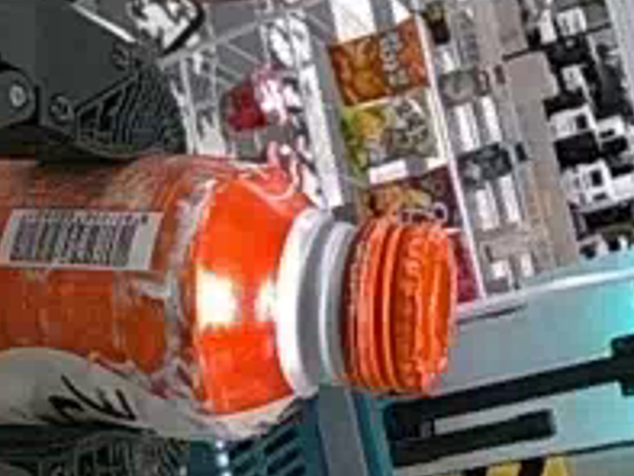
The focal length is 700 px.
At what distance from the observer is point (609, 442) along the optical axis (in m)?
1.927

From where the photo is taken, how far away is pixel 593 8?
7724 millimetres

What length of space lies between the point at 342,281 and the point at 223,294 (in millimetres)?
22

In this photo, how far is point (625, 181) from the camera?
24.089 ft

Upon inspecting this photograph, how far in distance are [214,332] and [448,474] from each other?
87.31 inches

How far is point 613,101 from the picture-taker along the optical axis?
24.600ft

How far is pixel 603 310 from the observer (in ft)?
6.487

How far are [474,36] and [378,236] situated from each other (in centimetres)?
150.7

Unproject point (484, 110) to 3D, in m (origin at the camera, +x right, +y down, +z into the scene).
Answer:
(0.350, -0.265, 1.440)

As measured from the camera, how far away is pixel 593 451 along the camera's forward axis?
1945mm

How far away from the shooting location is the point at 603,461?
6.305ft

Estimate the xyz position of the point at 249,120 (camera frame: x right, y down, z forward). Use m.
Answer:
(-0.146, -0.267, 1.677)

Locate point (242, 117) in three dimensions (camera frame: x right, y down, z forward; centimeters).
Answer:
(-16.1, -27.5, 168.1)

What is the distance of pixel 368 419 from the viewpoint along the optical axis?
44.9cm

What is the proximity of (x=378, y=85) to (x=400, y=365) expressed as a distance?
4.987 ft

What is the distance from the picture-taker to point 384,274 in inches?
5.24

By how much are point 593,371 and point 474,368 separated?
0.944 metres
